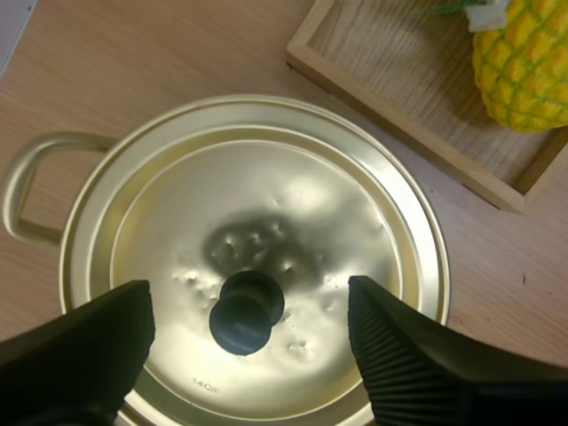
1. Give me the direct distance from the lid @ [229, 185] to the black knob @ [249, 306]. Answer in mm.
52
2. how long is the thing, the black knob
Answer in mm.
34
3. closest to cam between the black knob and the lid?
black knob
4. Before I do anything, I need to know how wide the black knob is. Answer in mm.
21
